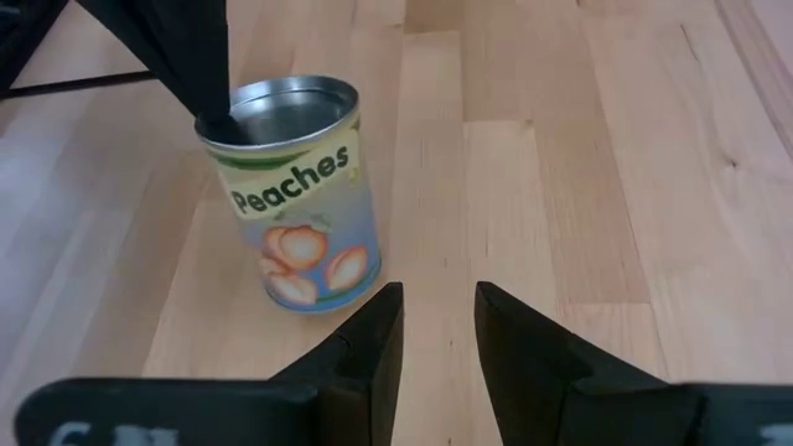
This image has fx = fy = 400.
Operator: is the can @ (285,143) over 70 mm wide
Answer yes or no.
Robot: No.
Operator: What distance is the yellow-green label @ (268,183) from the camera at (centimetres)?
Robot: 15.6 cm.
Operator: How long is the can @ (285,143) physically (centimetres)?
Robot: 11.3 cm.
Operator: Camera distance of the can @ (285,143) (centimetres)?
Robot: 14.6 cm.
